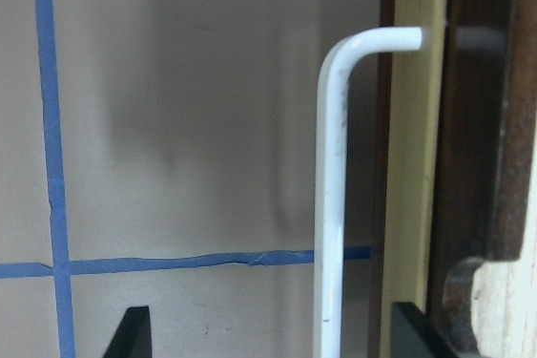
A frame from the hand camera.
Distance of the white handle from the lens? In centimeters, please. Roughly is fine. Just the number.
14
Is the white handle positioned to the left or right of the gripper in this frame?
right
